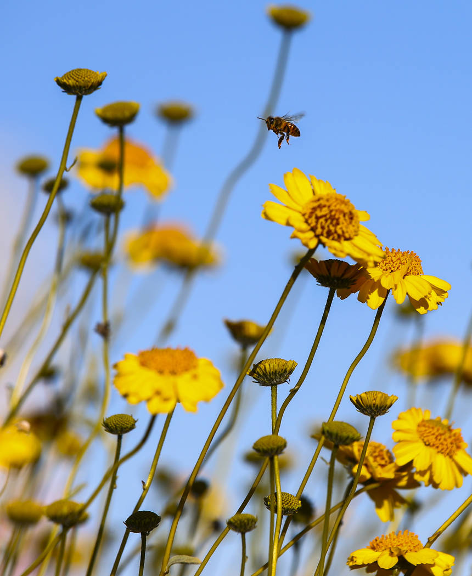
closer one? the yellow wildflower at [322, 218] / the flying bee -> the yellow wildflower
How far off is the yellow wildflower at [322, 218] from the orange flower center at [168, 360] in inches? -> ~2.4 inches
The orange flower center at [168, 360] vs the point at [61, 414], which is nearer the lens? -> the orange flower center at [168, 360]
30 inches — is the flower disc florets at [80, 81] closer than that to the camera? -> yep
Depth estimate for the point at [375, 276], please. Answer in inches. -> ~14.1 inches
Find the real distance, not the image one, between the flower disc florets at [80, 81] and the flying bee at [283, 126]. Answer in inches. -> ~4.5 inches
